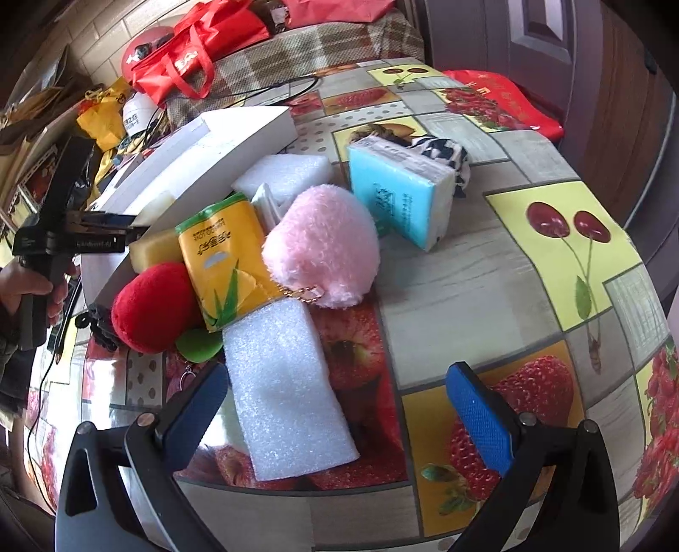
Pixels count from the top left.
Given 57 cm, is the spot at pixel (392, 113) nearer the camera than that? Yes.
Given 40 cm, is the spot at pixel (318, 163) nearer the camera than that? Yes.
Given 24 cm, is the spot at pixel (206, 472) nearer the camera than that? Yes.
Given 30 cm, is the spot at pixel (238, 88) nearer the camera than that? No.
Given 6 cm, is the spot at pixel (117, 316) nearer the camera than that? No.
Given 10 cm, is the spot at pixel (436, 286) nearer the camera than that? No.
